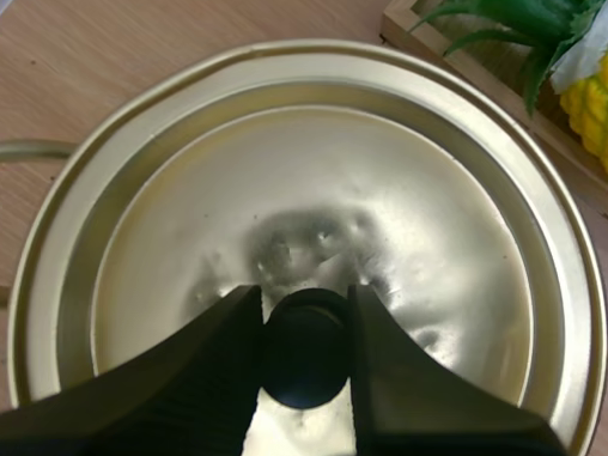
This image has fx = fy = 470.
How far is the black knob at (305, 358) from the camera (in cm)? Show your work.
True size: about 3.1 cm
Opposite edges: (305, 290), (305, 409)
Apparent size = 409 - 290 = 119 px
Depth = focal length * true size / apparent size = 470 * 3.1 / 119 = 12.2 cm
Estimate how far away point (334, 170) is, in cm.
14.3
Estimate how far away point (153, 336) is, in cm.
14.3
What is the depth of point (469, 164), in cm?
14.0
